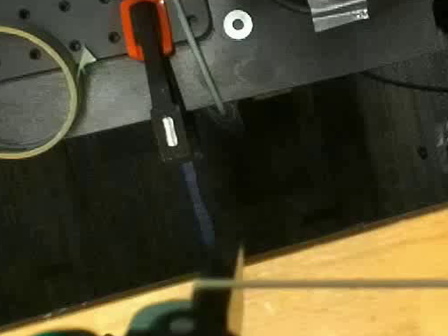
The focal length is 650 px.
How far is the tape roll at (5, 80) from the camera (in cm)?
39.4
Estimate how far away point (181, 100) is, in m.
0.404
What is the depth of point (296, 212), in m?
1.265
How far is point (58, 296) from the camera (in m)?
1.246
